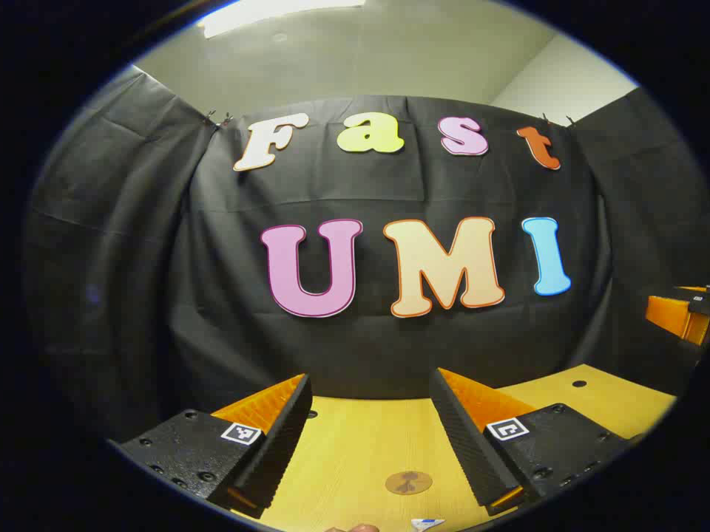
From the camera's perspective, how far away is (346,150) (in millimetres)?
758

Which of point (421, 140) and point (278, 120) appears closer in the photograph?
point (421, 140)

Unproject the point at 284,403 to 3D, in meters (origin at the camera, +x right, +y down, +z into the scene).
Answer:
(-0.038, 0.080, 0.099)

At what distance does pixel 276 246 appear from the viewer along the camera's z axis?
0.684 metres

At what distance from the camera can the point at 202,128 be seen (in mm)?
813

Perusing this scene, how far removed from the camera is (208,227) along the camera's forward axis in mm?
723

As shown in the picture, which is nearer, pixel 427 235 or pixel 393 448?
pixel 393 448

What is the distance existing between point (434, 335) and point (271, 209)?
2.211 ft

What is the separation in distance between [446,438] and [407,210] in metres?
0.724

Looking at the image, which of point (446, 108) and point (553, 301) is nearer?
point (553, 301)

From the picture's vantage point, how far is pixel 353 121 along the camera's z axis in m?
0.778

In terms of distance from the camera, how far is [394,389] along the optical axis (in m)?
0.627

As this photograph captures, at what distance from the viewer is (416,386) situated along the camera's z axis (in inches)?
24.40

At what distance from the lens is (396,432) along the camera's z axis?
439mm

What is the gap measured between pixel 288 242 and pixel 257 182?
12.26 inches

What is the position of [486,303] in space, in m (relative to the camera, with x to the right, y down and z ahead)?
(0.385, 0.124, 0.612)

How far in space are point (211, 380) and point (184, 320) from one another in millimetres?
256
